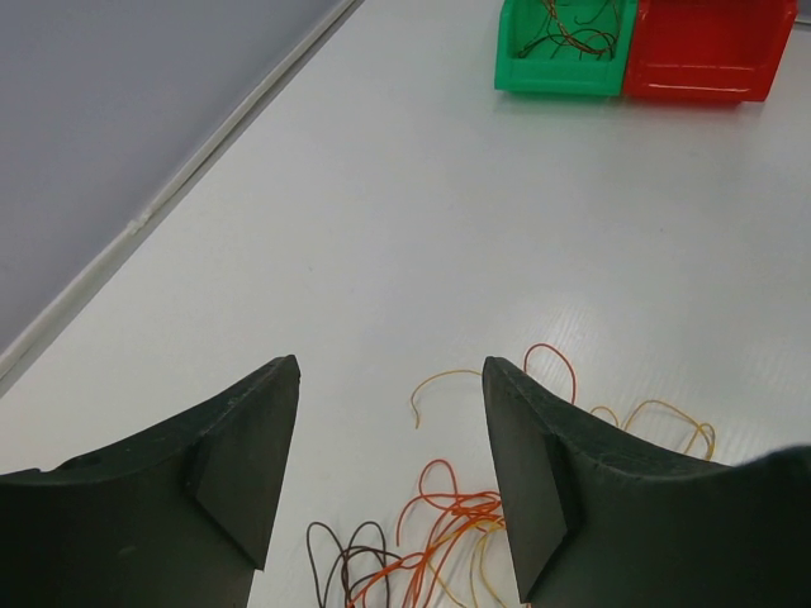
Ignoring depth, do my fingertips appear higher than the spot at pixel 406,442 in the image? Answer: yes
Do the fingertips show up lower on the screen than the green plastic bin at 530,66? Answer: yes
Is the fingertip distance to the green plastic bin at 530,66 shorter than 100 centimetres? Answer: yes
